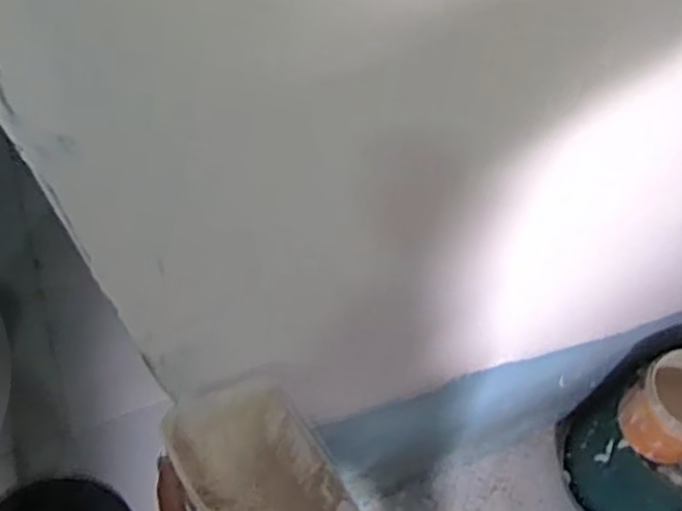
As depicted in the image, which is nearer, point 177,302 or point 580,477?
point 177,302

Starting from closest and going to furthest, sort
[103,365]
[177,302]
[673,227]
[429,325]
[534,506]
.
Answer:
[177,302], [429,325], [673,227], [534,506], [103,365]

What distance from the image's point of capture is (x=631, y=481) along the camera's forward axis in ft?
4.587

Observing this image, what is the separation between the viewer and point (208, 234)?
523mm

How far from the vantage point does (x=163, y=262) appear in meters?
0.527

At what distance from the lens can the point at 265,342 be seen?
28.53 inches

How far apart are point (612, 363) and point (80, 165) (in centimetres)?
123.2

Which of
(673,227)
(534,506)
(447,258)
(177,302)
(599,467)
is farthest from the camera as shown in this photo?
(534,506)

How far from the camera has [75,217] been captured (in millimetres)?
439

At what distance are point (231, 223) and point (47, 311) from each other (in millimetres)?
1439

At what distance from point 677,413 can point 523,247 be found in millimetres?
840

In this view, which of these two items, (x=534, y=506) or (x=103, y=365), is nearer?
(x=534, y=506)

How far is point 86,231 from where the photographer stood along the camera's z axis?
0.456 metres

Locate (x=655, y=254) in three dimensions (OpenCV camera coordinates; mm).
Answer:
(446, -1, 1023)

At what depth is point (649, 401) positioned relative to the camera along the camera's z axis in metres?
1.221

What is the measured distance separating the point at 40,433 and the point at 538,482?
1.206 m

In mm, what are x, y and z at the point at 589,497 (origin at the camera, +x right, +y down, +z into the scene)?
(543, 529, 1576)

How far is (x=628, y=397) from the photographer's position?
134.0 centimetres

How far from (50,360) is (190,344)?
1.283m

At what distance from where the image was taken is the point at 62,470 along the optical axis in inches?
70.87

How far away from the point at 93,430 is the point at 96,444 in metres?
0.036

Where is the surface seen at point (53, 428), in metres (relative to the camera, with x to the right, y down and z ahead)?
(-0.718, 0.433, 1.804)

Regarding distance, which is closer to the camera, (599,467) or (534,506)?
(599,467)
